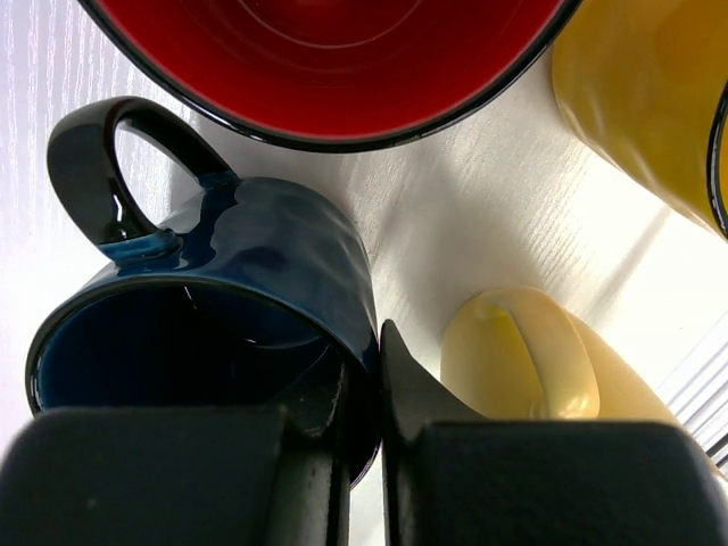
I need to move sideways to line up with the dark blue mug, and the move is 57mm left.
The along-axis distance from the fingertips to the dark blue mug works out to 19mm.
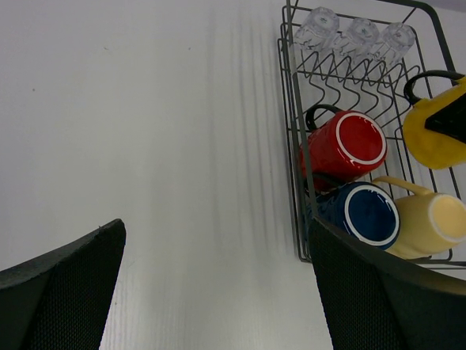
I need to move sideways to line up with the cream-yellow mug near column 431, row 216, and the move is 241mm right.
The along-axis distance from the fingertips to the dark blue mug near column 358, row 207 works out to 123mm.
